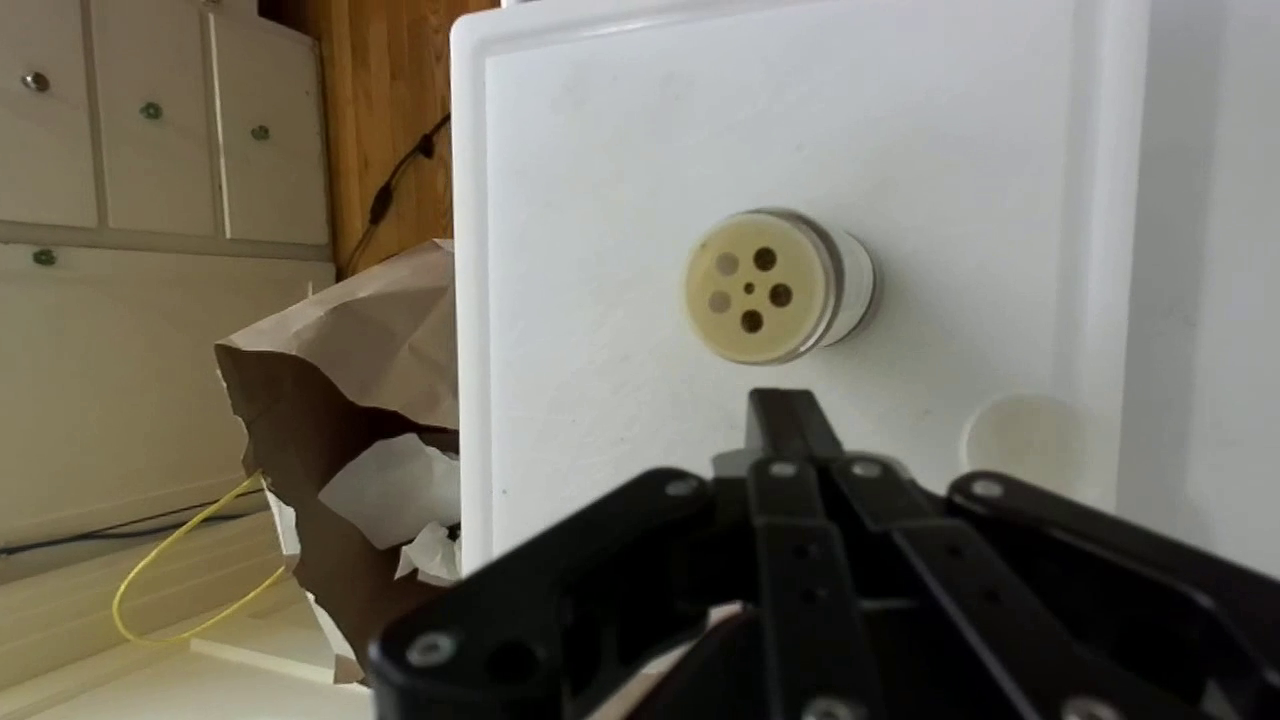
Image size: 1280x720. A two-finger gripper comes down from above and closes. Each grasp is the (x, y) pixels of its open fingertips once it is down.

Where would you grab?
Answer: [[775, 390], [788, 186]]

